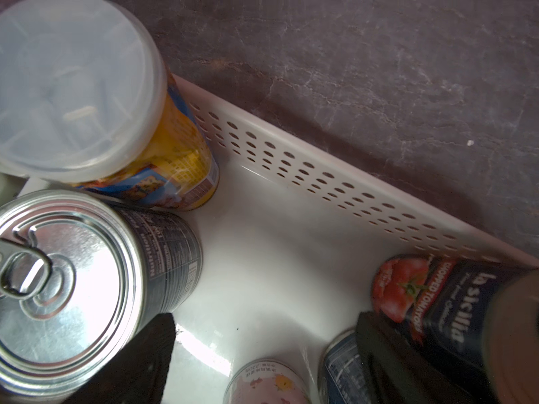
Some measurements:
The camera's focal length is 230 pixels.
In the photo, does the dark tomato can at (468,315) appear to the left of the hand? No.
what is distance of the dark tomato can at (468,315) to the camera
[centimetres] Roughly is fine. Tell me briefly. From the lens, the dark tomato can at (468,315) is about 11 centimeters away.
